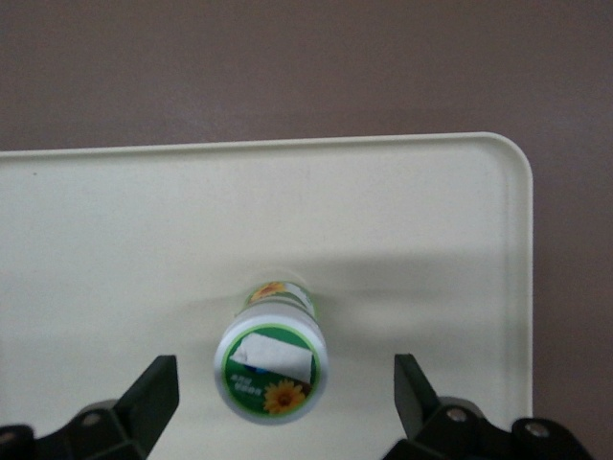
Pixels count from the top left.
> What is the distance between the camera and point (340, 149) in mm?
Point (340, 149) appears at a camera distance of 251 millimetres.
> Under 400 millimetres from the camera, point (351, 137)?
yes
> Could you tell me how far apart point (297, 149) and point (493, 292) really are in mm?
Point (297, 149) and point (493, 292) are 171 millimetres apart.
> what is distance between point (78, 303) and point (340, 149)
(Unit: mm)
The vector from point (78, 303) to point (340, 149) has a length of 209 millimetres.
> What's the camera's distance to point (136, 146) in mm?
The camera is separated from point (136, 146) by 247 millimetres.
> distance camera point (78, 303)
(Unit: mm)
The image puts point (78, 303) at a depth of 252 millimetres.
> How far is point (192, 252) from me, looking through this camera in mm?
From the lens, point (192, 252) is about 253 millimetres away.
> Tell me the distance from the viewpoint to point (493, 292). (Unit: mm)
The estimated depth of point (493, 292) from the camera is 261 millimetres.
